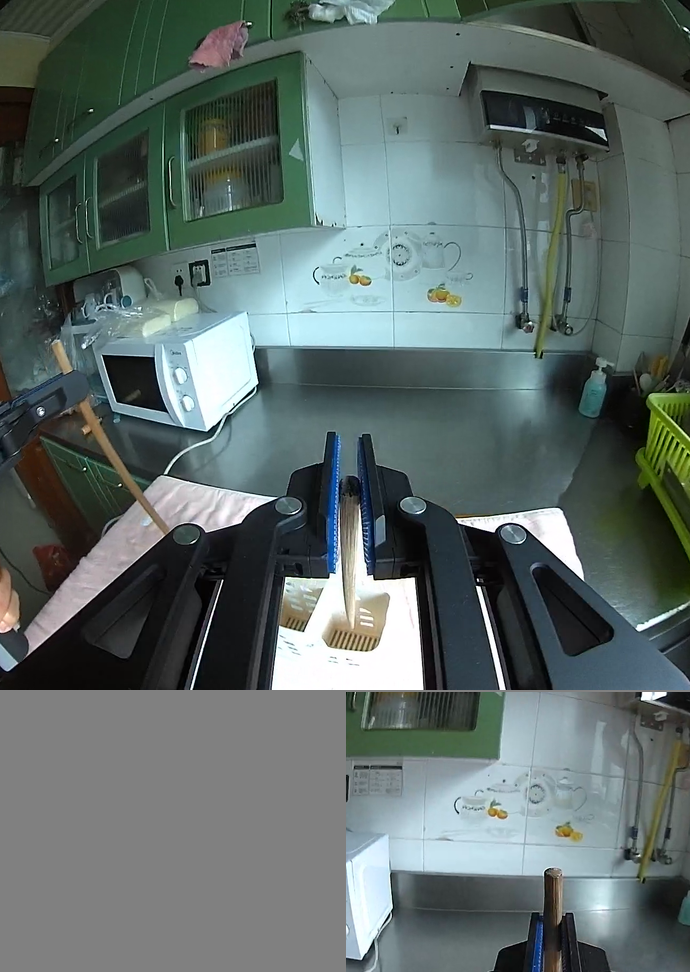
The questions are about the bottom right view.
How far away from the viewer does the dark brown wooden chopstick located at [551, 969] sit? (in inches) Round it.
roughly 4 inches

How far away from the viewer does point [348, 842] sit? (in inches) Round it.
roughly 28 inches

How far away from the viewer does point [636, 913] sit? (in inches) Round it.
roughly 40 inches

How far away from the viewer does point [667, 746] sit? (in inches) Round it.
roughly 38 inches

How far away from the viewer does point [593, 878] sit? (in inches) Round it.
roughly 40 inches

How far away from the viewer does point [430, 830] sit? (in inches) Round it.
roughly 37 inches

